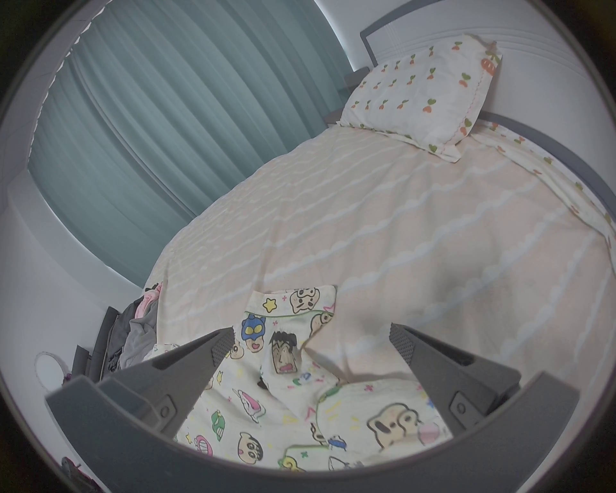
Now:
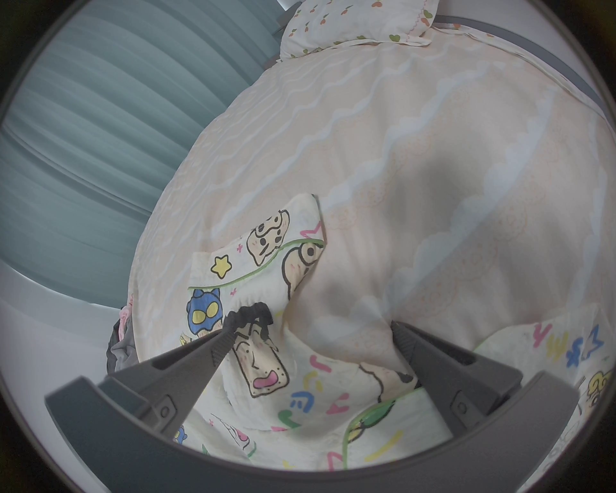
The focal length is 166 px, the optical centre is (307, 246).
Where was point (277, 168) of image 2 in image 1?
[319, 253]
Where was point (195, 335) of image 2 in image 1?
[243, 340]
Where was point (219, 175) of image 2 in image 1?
[275, 231]
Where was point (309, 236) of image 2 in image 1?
[327, 310]
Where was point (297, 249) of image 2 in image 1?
[320, 315]
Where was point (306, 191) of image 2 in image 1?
[332, 282]
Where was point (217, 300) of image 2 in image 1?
[262, 324]
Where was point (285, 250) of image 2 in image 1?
[313, 313]
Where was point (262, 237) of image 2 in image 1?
[300, 298]
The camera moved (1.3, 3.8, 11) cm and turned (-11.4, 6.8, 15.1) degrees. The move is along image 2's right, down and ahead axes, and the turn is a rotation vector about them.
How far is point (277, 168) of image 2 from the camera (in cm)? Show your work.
In image 1: (319, 253)
Lens distortion: too large to triangulate
Depth ≈ 16.5 cm
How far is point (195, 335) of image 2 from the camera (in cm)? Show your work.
In image 1: (243, 340)
Lens distortion: too large to triangulate
Depth ≈ 12.1 cm
